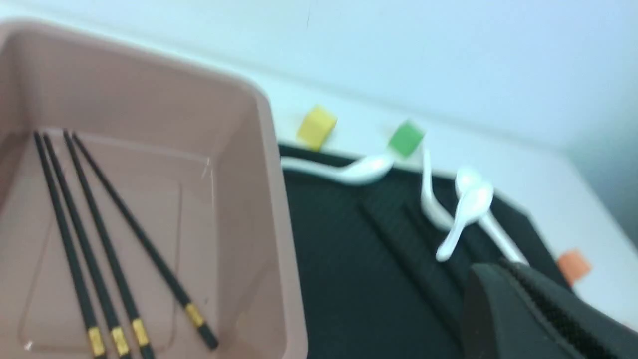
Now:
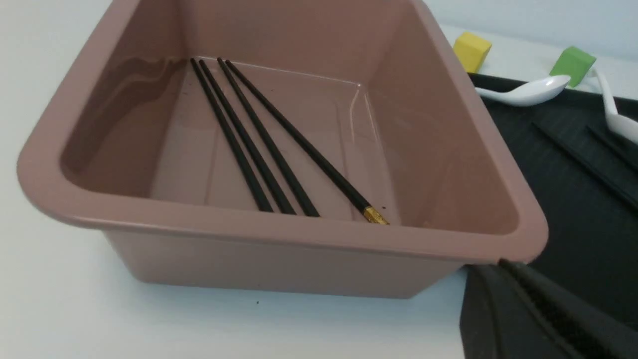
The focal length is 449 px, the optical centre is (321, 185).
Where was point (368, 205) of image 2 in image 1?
[190, 302]
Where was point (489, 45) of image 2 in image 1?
[335, 120]
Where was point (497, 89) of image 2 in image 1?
[335, 164]
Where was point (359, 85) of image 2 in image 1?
[208, 160]
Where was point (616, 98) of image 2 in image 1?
[433, 178]
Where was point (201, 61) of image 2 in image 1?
[46, 136]
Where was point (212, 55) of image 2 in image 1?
[57, 126]
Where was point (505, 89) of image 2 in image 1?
[343, 164]
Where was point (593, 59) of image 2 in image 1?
[422, 135]
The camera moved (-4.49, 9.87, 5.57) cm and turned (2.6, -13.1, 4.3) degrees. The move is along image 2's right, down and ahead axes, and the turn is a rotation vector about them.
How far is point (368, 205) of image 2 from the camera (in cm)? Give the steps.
In image 1: (190, 302)
Lens distortion: small
Corrected for the turn = (190, 302) rotated by (-2.6, 13.1, -4.3) degrees = (305, 325)
Disparity in y = 325 - 205 = 120 px
Pixels from centre = 325 - 185 = 140 px
Depth = (focal length * move down - pixels from centre * move ahead) / disparity = (449 * 9.87 - 140 * 5.57) / 120 = (4431.63 - 779.8) / 120 = 3651.83 / 120 = 30.4 cm
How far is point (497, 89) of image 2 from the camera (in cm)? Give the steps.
In image 1: (335, 164)
Lens distortion: small
Corrected for the turn = (335, 164) rotated by (-2.6, 13.1, -4.3) degrees = (439, 179)
Disparity in y = 179 - 89 = 90 px
Pixels from centre = 179 - 185 = -6 px
Depth = (focal length * move down - pixels from centre * move ahead) / disparity = (449 * 9.87 - (-6) * 5.57) / 90 = (4431.63 - (-33.42)) / 90 = 4465.05 / 90 = 49.6 cm
